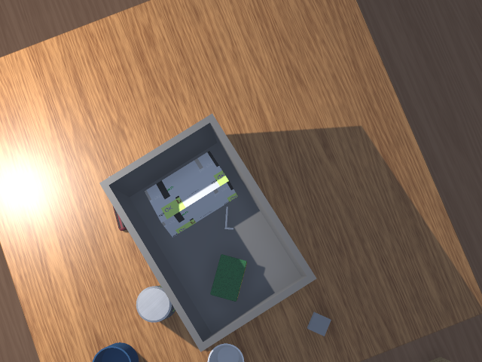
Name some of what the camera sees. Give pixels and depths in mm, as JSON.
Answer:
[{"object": "can", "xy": [154, 305], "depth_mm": 1481}, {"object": "cube", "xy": [318, 323], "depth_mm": 1536}]

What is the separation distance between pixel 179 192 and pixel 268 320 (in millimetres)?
342

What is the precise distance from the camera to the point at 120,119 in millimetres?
1647

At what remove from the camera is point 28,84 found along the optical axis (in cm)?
166.5

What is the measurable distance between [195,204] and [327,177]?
312 millimetres

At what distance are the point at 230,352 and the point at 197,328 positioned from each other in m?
0.195

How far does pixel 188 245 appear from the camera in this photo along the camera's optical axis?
1.602 meters

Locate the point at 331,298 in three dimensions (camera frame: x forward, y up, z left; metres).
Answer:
(1.579, -0.257, -0.199)

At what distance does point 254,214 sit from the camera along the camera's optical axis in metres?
1.606

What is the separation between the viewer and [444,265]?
5.186ft

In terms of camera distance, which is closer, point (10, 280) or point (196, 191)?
point (196, 191)

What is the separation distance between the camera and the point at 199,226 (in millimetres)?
1606

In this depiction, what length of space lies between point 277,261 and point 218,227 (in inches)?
5.93

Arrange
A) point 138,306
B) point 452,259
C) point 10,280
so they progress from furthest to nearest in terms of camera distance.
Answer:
point 10,280, point 452,259, point 138,306

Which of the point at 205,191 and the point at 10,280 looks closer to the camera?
the point at 205,191

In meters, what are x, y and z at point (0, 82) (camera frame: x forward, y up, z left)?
(1.668, 0.228, 0.559)

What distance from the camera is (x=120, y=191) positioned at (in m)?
1.521

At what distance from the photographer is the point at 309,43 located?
5.435 ft
